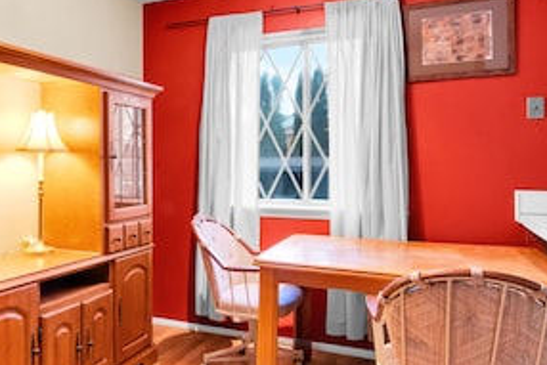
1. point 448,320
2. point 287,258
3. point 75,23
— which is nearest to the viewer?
point 448,320

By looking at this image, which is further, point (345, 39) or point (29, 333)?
point (345, 39)

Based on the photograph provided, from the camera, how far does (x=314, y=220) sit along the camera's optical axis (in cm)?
356

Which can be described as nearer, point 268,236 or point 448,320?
point 448,320

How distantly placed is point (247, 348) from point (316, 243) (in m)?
0.88

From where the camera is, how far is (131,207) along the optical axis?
281cm

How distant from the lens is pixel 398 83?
330 cm

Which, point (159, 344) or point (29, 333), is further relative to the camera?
point (159, 344)

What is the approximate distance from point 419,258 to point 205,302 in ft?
5.38

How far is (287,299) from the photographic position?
294cm

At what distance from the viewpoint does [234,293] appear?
2990 mm

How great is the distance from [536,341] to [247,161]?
2192 millimetres

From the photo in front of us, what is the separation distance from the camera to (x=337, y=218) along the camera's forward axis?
11.2ft

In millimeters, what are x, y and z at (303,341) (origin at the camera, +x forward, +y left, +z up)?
(3267, -150, -1002)

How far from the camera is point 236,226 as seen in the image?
3568mm

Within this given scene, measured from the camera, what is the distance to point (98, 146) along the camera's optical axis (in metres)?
2.56

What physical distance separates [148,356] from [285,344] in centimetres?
101

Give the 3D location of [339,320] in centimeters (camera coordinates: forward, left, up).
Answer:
(340, -38, -89)

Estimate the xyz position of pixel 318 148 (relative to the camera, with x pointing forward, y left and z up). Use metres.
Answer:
(3.64, -0.27, 0.24)

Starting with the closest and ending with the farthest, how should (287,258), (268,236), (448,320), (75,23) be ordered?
(448,320) → (287,258) → (75,23) → (268,236)

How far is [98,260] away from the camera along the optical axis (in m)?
2.51

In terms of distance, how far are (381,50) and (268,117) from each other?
34.4 inches

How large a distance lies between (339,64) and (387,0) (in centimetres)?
46
